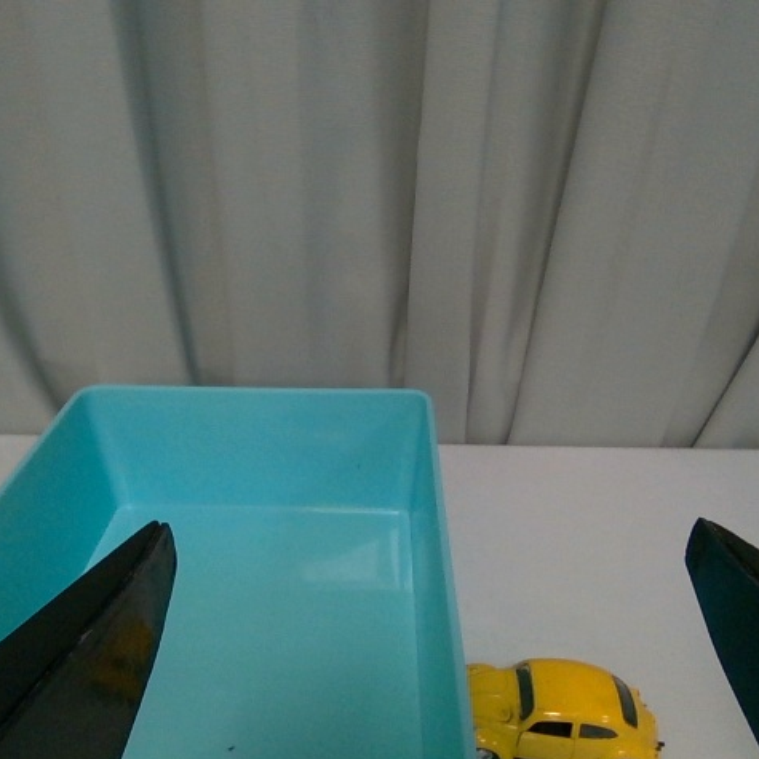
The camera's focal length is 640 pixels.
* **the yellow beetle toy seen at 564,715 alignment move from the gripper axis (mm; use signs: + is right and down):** [86, 212]
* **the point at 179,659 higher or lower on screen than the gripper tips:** lower
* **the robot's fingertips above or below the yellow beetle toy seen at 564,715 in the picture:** above
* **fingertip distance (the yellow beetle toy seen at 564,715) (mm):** 252
